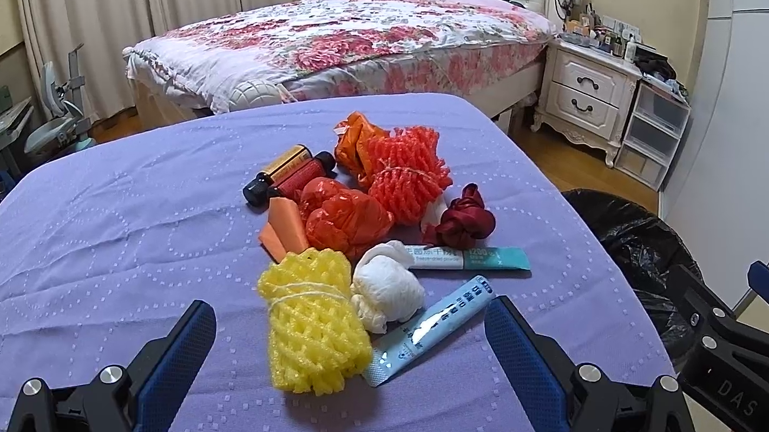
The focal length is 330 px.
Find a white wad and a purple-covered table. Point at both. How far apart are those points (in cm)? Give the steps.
White wad: pixel (388, 289), depth ≈ 16.2 cm
Purple-covered table: pixel (74, 259), depth ≈ 22.3 cm
Difference in the image plane ≈ 27.0 cm
Depth difference = 22.3 − 16.2 = 6.1 cm
Distance = √(difference in the image plane² + depth difference²) = √(27.0² + 6.1²) = 27.7 cm
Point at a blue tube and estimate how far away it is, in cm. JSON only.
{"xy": [431, 330], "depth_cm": 16.6}
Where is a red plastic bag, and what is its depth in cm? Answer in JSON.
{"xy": [344, 218], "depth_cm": 19.8}
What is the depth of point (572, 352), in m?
0.150
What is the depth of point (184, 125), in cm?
41.3
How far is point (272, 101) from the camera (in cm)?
49.9
